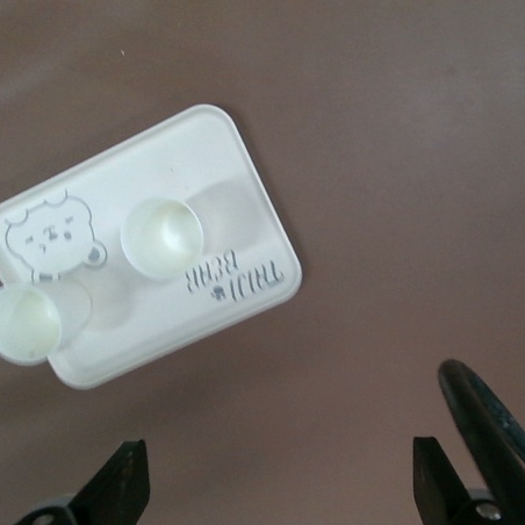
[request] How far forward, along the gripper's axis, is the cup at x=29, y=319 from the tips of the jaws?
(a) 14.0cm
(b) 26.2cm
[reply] b
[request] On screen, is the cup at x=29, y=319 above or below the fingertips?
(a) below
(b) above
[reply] b
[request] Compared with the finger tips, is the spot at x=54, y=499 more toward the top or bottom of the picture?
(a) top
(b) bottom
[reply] b
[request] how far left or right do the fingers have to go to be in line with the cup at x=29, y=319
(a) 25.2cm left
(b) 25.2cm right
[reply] a
